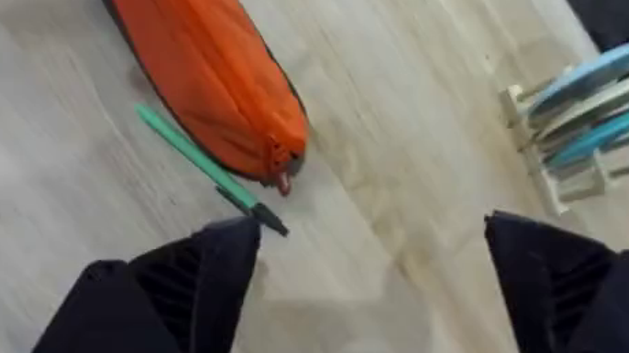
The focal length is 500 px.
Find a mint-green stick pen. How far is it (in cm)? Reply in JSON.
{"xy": [231, 188], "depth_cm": 37.8}
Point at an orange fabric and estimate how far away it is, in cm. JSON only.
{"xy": [213, 70], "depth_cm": 30.7}
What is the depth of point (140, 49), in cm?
34.5
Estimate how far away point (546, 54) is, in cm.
50.2
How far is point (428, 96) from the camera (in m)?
0.452
